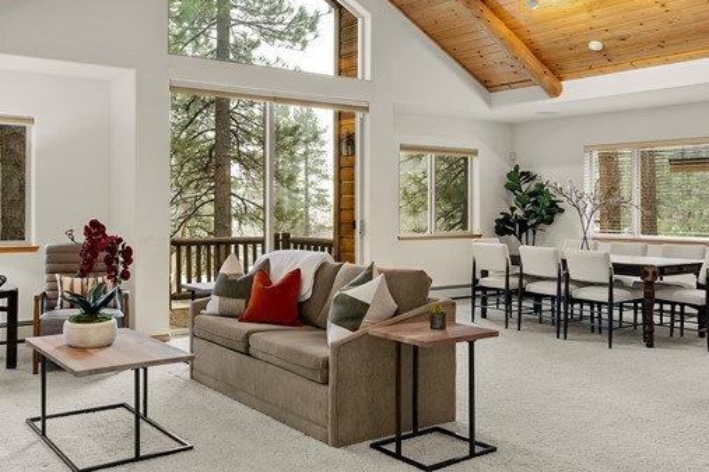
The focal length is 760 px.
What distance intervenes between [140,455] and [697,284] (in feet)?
17.5

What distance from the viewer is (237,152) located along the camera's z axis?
25.0 ft

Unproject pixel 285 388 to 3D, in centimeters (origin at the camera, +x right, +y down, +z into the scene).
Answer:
(-38, 82, 411)

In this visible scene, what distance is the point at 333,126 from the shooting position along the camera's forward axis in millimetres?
8365

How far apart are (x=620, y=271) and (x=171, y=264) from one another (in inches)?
165

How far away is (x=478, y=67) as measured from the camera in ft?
30.2

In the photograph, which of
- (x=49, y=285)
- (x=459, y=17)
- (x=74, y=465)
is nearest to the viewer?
(x=74, y=465)

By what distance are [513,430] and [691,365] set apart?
2507 mm

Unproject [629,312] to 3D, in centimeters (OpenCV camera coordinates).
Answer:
(305, 84, 904)

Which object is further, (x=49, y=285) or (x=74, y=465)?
(x=49, y=285)

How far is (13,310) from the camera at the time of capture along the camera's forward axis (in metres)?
5.17

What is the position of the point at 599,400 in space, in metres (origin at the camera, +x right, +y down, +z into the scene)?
(1.47, 1.00, 4.93)

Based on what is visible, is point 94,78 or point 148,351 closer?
point 148,351

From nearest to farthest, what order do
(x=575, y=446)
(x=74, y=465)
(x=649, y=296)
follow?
(x=74, y=465)
(x=575, y=446)
(x=649, y=296)

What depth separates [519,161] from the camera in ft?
34.6

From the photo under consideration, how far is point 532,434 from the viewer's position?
13.6 feet

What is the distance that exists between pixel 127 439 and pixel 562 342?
4.25 meters

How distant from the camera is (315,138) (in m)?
8.23

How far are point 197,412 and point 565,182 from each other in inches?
271

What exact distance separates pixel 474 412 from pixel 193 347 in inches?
76.4

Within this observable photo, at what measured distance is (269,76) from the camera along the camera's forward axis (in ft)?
23.9

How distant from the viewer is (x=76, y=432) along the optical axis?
153 inches

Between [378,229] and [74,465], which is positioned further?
[378,229]
